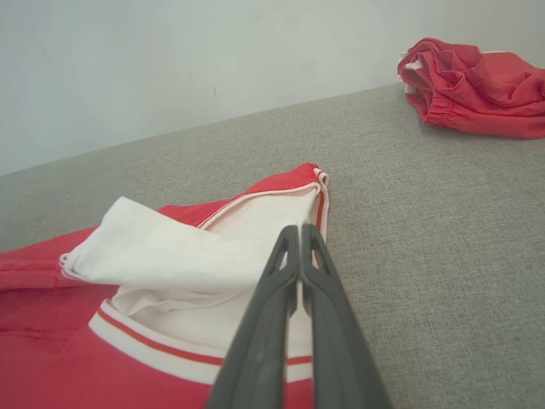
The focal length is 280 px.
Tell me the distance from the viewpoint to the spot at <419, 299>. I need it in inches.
About 5.9 in.

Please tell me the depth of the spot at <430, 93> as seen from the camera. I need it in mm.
About 259 mm.

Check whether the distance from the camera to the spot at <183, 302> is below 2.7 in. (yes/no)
No.

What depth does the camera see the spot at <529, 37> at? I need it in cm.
About 43.8 cm.

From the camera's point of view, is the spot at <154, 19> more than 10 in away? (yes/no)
Yes.

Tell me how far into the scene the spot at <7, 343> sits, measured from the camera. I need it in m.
About 0.194 m.

